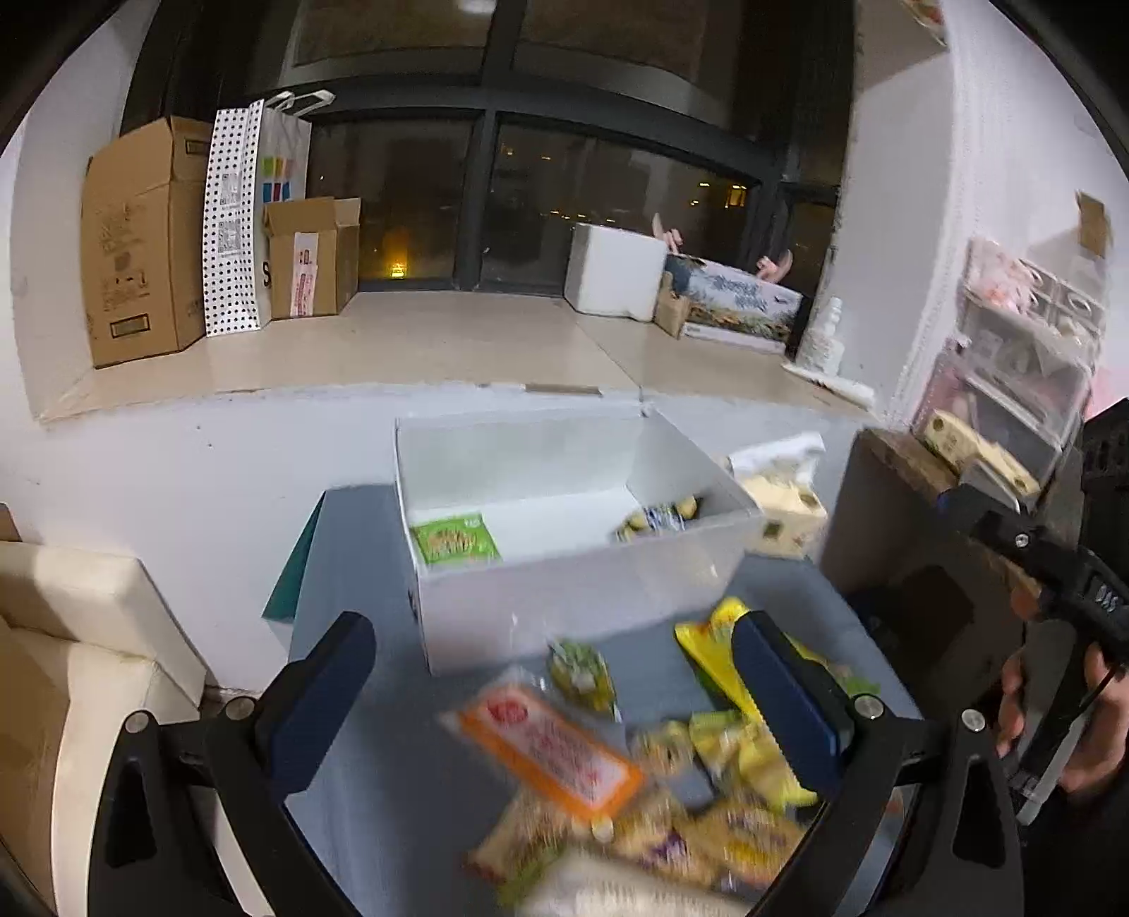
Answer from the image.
The white box at [550, 482] is roughly 0.32 m across.
Going straight from the orange packet at [515, 727] to the white box at [550, 482] covers 0.29 m.
The camera depth at the orange packet at [515, 727] is 0.27 m.
In the comparison between the white box at [550, 482] and the small green packet at [460, 536], the closer to the camera is the small green packet.
